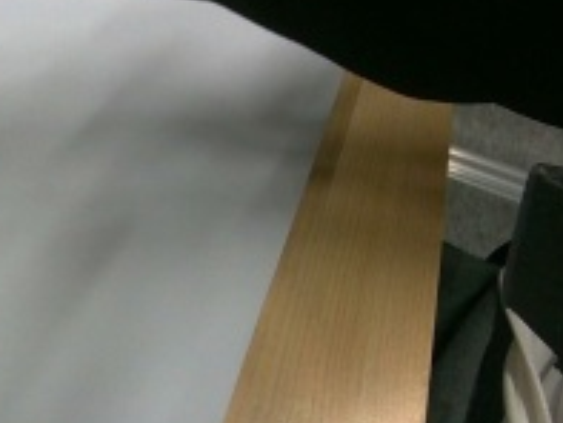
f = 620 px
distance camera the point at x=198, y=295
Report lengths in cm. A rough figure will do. Roughly 20cm.
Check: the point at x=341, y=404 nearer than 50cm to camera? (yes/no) Yes
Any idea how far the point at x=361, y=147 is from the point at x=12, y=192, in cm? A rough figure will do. My estimate is 16cm.
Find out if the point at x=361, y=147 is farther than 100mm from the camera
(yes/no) Yes
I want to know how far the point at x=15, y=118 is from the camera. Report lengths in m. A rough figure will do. Maybe 0.23m.
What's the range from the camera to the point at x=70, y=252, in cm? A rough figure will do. Roughly 19cm.
